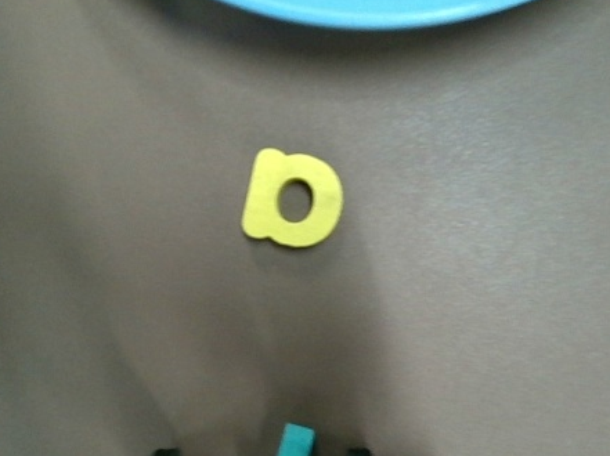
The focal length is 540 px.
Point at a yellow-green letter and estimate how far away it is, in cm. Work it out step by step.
Pixel: (277, 169)
Endpoints: (249, 190), (341, 210)
Apparent size = √((341 − 249)² + (210 − 190)²) = 94 px
Actual size ≈ 2.5 cm
Depth = focal length × actual size / apparent size = 540 × 2.5 / 94 = 14.4 cm
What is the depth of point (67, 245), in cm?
15.4
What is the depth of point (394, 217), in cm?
14.8
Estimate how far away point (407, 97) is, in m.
0.14
